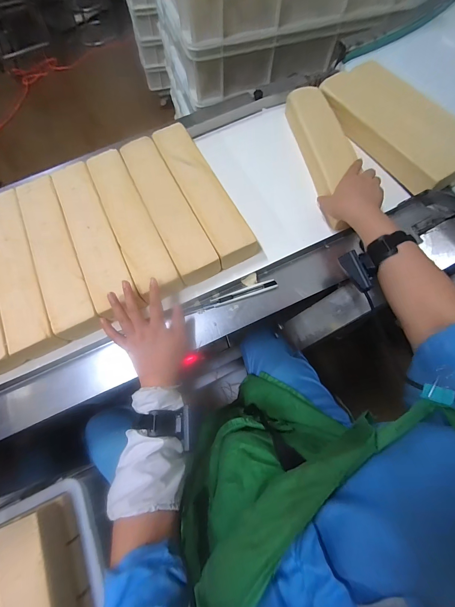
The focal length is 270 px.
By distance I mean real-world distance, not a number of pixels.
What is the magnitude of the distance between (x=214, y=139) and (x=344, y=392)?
101.1 centimetres

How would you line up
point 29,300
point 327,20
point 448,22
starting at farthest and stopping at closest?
point 448,22 > point 327,20 > point 29,300

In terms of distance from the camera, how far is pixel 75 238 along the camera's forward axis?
503 millimetres

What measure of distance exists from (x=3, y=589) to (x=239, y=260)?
0.629 metres

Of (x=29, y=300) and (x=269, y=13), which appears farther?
(x=269, y=13)

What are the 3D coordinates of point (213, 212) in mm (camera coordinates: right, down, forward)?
(-27, -173, 514)

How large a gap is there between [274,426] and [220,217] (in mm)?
402

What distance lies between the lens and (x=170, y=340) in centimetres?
44.3

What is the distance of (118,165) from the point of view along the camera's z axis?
0.568m

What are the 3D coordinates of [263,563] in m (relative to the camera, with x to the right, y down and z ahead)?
(0.030, 0.217, 0.226)

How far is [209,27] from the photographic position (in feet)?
2.073

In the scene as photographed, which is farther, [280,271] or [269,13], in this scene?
[269,13]

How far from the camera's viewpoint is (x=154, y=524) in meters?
0.329

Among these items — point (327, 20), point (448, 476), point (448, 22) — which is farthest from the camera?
point (448, 22)

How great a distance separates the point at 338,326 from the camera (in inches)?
22.98

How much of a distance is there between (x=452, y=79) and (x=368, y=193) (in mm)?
780

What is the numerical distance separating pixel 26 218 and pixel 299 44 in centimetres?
80.2

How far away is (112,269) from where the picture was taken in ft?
1.574

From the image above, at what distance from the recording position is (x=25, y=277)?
480 millimetres

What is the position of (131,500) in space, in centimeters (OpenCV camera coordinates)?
(-11.8, 24.3, 33.4)

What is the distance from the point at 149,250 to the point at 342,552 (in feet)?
1.533

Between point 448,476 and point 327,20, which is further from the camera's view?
point 327,20

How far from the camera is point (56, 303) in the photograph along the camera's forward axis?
46.2 cm
